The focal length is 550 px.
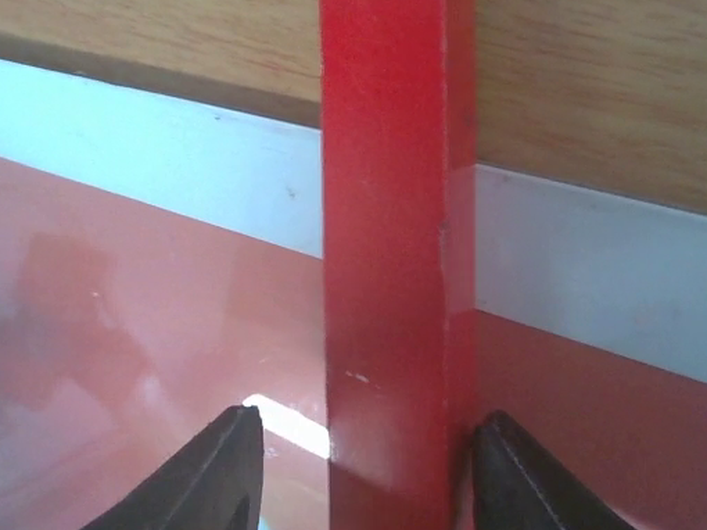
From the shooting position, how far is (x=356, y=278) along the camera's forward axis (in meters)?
0.091

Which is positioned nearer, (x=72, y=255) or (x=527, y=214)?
(x=527, y=214)

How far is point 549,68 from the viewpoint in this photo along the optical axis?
91 millimetres

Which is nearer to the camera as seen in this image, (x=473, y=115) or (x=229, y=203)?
(x=473, y=115)

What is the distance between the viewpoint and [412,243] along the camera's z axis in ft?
0.280

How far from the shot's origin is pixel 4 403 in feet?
0.545

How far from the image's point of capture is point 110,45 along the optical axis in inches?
5.17

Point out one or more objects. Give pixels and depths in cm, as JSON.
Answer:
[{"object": "bar", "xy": [391, 194], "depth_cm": 8.6}]

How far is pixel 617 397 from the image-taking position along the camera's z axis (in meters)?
0.093

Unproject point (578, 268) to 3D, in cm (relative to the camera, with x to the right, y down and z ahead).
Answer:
(3.9, 0.1, 9.2)

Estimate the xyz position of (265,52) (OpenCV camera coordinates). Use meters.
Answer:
(-0.019, -0.045, 0.114)

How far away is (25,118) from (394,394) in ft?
0.409

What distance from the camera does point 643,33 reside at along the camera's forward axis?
0.086 metres

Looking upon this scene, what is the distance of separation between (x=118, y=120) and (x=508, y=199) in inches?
3.72

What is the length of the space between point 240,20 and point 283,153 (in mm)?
31

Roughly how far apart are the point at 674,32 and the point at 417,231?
5.2 centimetres

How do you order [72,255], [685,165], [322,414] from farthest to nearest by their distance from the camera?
[72,255]
[322,414]
[685,165]

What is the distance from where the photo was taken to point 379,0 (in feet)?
0.268
